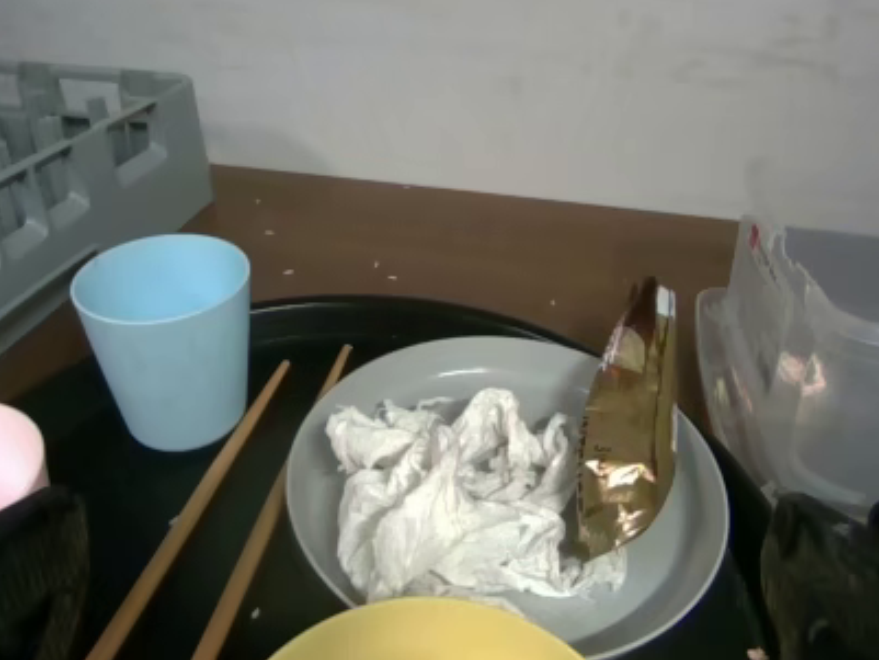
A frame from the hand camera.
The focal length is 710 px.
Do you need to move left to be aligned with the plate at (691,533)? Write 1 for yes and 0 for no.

0

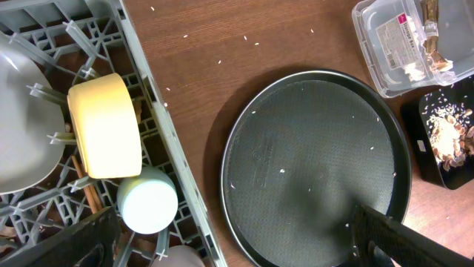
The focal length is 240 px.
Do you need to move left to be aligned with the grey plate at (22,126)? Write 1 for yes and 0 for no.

1

